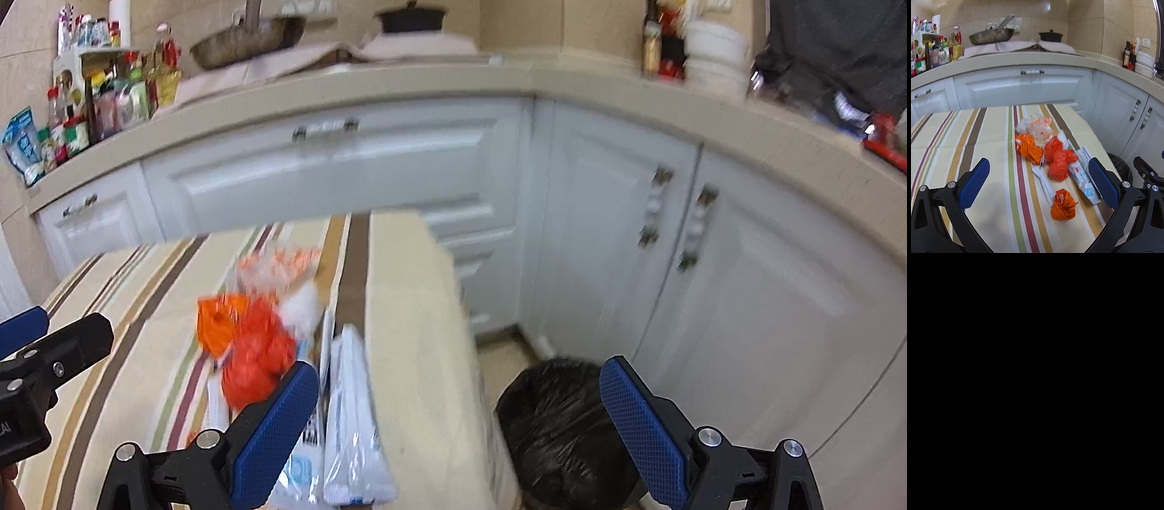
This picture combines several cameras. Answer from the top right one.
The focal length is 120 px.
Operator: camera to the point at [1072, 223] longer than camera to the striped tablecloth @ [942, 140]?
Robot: No.
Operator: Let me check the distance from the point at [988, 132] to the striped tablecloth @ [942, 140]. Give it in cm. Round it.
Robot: 17cm.
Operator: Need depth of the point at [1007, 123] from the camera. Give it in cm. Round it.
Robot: 40cm.
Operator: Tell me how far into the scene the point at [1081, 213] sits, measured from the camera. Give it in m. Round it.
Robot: 0.17m.
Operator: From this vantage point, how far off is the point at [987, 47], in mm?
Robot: 536mm.
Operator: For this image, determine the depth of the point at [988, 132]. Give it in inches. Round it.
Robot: 14in.
